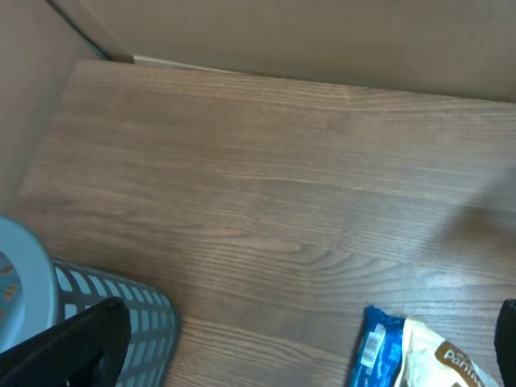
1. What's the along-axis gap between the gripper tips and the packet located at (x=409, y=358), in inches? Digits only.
8.2
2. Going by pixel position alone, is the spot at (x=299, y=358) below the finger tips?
yes
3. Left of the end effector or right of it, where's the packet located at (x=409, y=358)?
right
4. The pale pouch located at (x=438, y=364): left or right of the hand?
right
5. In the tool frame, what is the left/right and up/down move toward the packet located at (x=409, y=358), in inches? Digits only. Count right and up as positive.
(4.6, -10.8)
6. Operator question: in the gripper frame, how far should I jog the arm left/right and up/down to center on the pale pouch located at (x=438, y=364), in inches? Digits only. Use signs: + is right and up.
(5.7, -10.5)
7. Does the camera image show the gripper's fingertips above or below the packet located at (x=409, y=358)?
above
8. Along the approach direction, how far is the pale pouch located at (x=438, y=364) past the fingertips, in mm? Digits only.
193
